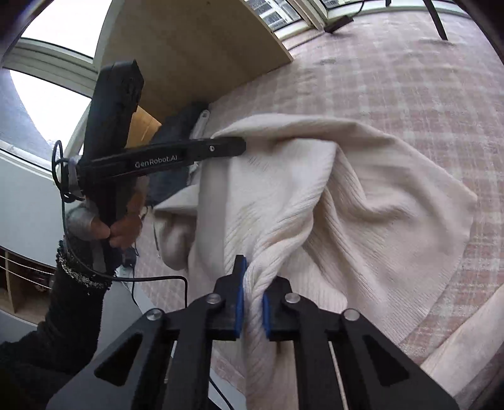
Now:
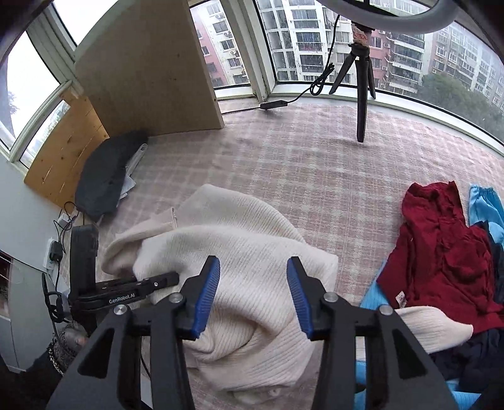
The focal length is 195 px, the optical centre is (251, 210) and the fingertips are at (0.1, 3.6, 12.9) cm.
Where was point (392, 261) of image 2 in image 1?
out of view
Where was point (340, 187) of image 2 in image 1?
[458, 82]
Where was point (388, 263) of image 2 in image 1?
out of view
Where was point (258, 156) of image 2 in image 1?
[351, 68]
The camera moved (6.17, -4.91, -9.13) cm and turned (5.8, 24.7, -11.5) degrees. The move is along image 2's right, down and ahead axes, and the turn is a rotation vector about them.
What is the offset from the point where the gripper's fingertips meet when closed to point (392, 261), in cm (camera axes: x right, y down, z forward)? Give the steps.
Same point in image 1: out of view, so can't triangulate
Depth ≈ 19.2 cm
Right of the camera ≈ 17.8 cm
Down from the camera ≈ 6.5 cm
Offset = (right, down, depth) − fingertips = (17.8, 6.5, 19.2) − (0.1, 3.6, 12.9) = (17.7, 2.9, 6.3) cm
Would closing now pinch that exact spot? no
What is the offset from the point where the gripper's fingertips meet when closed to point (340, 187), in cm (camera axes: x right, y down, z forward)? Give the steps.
Same point in image 1: (458, 82)
Lens distortion: too large to triangulate
Depth ≈ 27.0 cm
Right of the camera ≈ 13.3 cm
Down from the camera ≈ -3.4 cm
Offset = (right, down, depth) − fingertips = (13.3, -3.4, 27.0) − (0.1, 3.6, 12.9) = (13.2, -7.0, 14.1) cm
Would closing now pinch that exact spot? no
